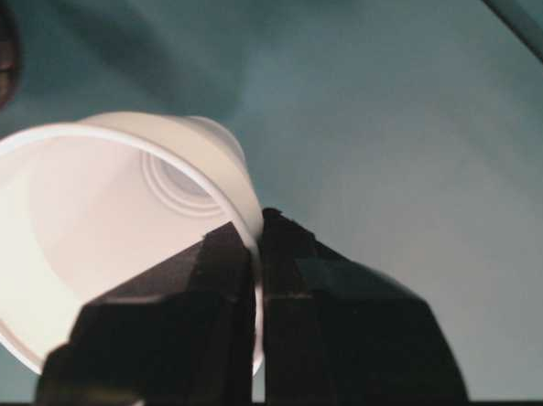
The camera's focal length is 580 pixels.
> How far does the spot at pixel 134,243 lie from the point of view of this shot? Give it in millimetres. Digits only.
163
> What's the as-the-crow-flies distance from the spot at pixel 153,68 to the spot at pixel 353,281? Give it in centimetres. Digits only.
16.2
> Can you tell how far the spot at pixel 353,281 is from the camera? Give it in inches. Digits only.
2.9
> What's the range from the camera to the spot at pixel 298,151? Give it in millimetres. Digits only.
224
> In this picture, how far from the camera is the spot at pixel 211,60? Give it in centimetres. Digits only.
21.0
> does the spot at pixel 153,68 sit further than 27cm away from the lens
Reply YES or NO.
NO.
